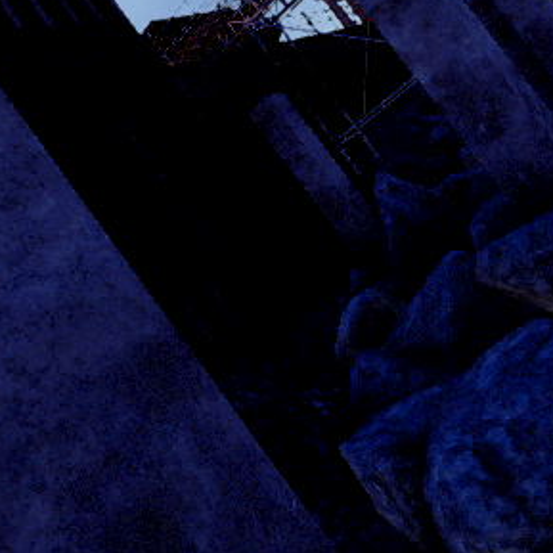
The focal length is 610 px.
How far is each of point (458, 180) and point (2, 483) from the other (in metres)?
7.98

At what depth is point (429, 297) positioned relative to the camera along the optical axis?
18.1 ft

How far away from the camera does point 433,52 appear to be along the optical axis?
17.0ft

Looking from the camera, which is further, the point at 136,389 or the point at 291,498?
the point at 291,498

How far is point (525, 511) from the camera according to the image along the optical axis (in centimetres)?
269

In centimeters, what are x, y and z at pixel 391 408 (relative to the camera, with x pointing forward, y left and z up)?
(378, -69, -75)

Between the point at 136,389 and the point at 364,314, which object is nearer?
the point at 136,389

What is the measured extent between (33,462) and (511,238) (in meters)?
3.88

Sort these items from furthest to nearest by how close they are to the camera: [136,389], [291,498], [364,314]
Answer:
[364,314]
[291,498]
[136,389]

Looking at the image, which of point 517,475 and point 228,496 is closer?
point 228,496

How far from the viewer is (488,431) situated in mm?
2859

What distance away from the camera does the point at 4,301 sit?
55.3 inches

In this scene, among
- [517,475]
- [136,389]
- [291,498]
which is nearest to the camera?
[136,389]

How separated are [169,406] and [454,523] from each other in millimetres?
1815

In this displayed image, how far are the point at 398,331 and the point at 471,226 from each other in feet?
7.24

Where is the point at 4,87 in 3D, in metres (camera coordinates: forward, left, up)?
(7.65, 3.47, 2.46)

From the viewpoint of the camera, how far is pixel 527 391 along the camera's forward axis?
9.43 ft

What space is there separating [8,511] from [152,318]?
1.79 ft

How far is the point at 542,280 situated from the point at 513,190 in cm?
143

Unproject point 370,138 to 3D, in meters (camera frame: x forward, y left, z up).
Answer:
(20.74, -3.30, 4.87)

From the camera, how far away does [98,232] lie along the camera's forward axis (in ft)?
5.39

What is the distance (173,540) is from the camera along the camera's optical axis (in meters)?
1.44

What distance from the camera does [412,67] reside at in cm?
534
